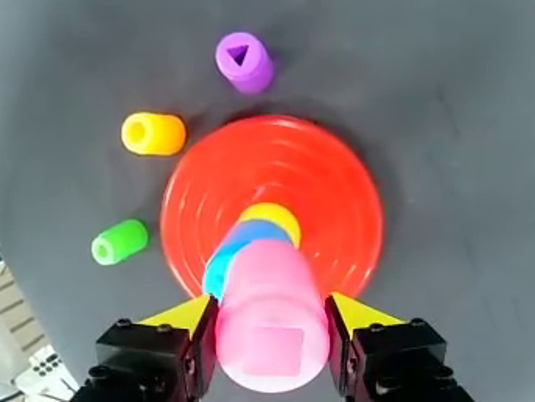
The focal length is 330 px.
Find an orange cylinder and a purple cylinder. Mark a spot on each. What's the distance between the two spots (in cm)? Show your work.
Orange cylinder: pixel (153, 133), depth ≈ 20.5 cm
Purple cylinder: pixel (241, 63), depth ≈ 20.7 cm
Offset across the image ≈ 7.5 cm
Depth offset = 20.7 - 20.5 = 0.2 cm
Total distance = √(offset across the image² + depth offset²) = √(7.5² + 0.2²) = 7.5 cm
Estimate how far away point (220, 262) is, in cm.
12.9
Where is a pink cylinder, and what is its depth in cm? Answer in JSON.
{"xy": [271, 323], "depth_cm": 7.9}
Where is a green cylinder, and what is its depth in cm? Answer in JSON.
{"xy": [120, 240], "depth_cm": 22.7}
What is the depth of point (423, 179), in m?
0.24
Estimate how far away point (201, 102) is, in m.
0.25
